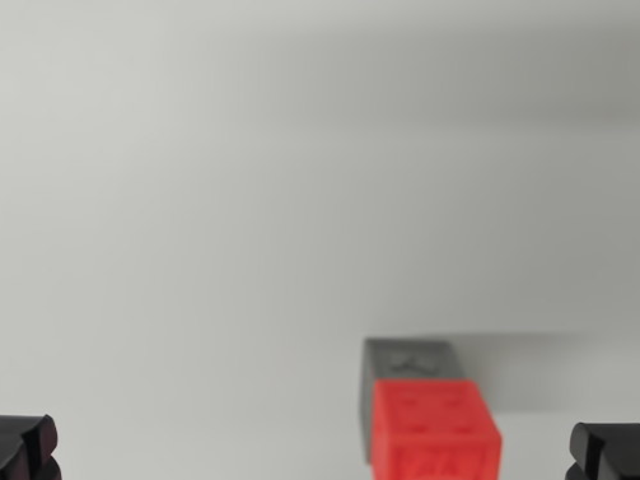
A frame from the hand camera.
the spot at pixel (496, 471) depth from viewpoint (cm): 30.6
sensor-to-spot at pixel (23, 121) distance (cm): 35.9
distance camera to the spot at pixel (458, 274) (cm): 38.9
